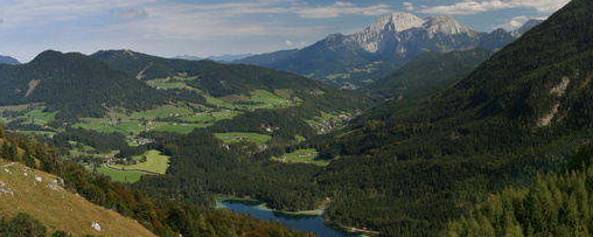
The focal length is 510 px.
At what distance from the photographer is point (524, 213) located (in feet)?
240

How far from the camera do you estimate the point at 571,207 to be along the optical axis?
57547mm

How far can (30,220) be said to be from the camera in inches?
3126

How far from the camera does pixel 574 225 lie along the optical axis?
5426 cm

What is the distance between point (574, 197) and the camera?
200 feet

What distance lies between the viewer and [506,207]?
75713 millimetres
